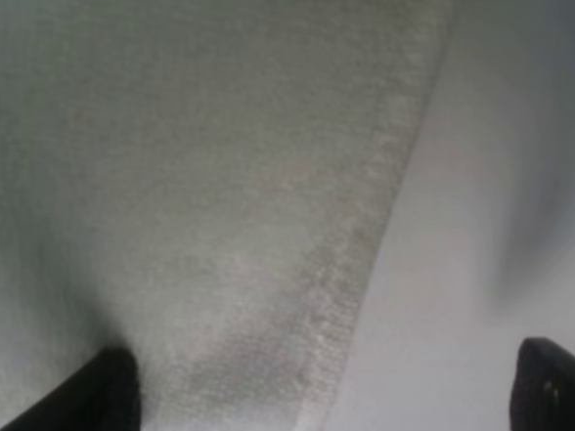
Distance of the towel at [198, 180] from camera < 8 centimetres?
No.
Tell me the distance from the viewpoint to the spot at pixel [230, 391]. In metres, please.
0.128 metres.
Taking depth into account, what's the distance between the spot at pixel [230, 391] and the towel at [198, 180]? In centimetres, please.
4.9 centimetres.
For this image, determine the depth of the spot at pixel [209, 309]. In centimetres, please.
12.0 centimetres.
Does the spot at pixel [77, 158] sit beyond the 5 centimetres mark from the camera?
Yes.
